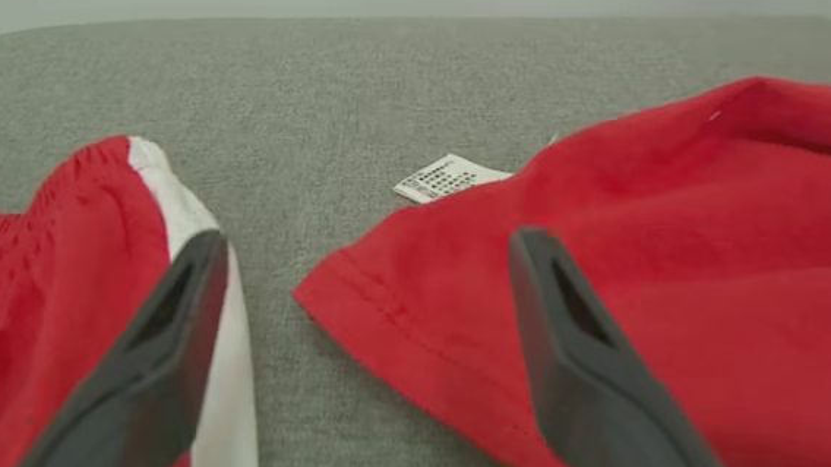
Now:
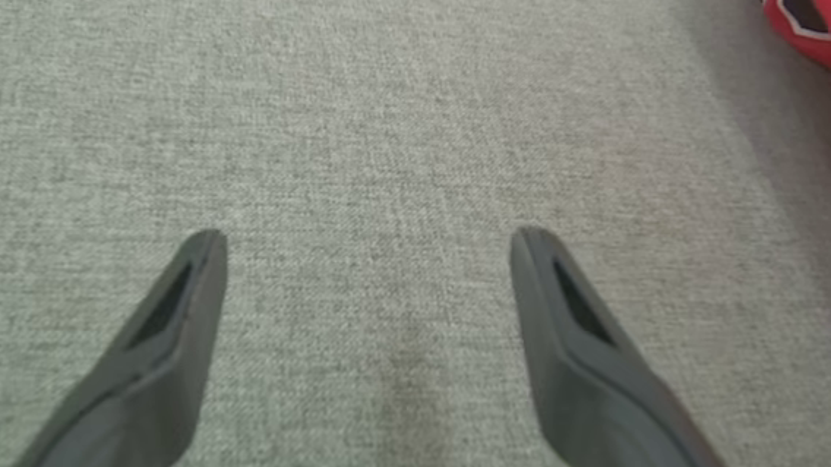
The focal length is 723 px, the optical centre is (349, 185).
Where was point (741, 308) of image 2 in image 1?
out of view
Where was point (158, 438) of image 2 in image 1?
on the gripper
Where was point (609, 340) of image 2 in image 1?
on the gripper
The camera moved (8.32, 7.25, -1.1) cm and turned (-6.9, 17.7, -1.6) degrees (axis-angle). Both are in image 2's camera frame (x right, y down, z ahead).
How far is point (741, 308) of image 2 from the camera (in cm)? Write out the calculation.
Match in image 1: out of view, so can't triangulate
Depth by eye ≈ 15.8 cm
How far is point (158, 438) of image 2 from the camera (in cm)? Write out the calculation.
Match in image 1: it moves with the camera, so can't triangulate
Depth by eye ≈ 8.0 cm
